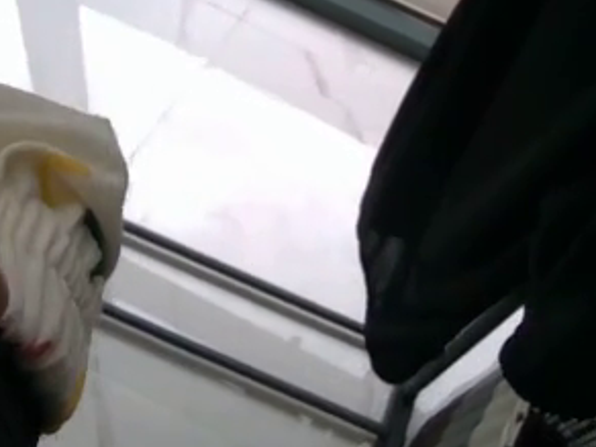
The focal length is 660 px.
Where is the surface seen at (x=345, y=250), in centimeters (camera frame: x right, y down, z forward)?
(7.3, 3.8, 100.5)

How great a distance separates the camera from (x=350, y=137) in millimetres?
1075

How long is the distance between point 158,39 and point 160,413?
60.0 centimetres

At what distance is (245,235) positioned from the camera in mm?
989

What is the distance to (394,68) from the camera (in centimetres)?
114.4

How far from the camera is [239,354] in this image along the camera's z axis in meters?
0.923

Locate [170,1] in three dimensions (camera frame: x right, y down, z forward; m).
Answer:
(-0.223, -0.390, 1.136)

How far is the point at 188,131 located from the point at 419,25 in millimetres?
453

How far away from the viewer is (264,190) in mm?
1019

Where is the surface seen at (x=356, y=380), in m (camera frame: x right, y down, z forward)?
(0.081, 0.215, 0.933)

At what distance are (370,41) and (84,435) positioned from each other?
77.5cm

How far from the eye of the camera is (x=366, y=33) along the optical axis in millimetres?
1163

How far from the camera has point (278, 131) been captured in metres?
1.063

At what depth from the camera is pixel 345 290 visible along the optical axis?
97.4 centimetres

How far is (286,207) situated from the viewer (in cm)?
101.5

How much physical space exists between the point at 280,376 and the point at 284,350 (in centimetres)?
3.7

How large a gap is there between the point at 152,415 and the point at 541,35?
0.681 meters

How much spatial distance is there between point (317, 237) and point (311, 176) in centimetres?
10.2
